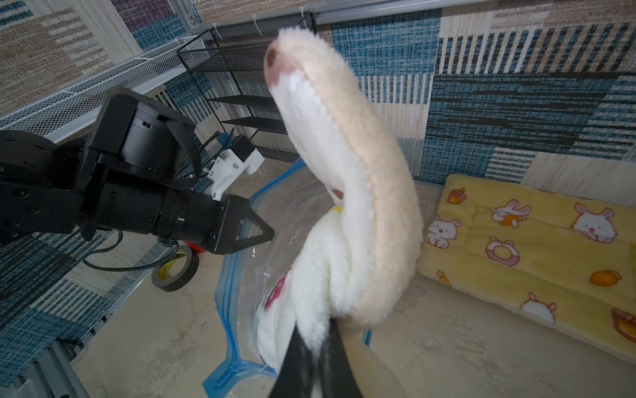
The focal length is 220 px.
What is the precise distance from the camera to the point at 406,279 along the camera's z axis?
0.07 meters

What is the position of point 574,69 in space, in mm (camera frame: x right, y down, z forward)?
(409, -186, 350)

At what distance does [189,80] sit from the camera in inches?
26.56

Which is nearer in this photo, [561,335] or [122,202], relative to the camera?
[122,202]

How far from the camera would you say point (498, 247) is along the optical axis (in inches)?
16.48

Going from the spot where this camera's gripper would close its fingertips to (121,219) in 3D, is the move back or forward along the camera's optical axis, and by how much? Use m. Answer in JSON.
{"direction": "forward", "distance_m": 0.119}

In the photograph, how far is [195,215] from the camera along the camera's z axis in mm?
258

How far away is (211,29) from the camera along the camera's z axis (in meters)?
0.59

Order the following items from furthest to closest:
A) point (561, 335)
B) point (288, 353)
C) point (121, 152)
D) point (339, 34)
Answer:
point (339, 34), point (561, 335), point (121, 152), point (288, 353)

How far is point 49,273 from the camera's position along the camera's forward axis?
1.686 feet

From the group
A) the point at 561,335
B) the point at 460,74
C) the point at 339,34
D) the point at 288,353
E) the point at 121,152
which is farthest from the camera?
the point at 339,34

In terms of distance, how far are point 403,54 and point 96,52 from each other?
0.67 metres

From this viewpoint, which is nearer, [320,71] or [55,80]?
[320,71]

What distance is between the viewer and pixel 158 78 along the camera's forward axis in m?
0.55

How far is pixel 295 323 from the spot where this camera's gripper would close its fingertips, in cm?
2.1

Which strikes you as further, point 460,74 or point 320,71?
point 460,74

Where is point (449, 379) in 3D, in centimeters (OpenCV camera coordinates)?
(20.7, 26.1, 34.2)

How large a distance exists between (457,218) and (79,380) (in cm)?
86.4

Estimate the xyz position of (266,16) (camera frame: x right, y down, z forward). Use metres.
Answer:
(-0.107, -0.375, 0.497)

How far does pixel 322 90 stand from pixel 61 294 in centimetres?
81.2

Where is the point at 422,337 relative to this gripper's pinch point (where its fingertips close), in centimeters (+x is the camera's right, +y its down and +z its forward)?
(18.5, 17.4, 28.9)

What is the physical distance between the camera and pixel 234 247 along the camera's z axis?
0.992 feet

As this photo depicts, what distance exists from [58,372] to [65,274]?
0.20 metres

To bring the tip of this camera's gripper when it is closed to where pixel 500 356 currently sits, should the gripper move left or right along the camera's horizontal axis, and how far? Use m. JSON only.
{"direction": "right", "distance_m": 0.288}

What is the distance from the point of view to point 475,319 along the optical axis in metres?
0.38

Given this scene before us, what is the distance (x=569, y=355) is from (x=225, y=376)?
0.56 metres

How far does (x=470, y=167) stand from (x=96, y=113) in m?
0.84
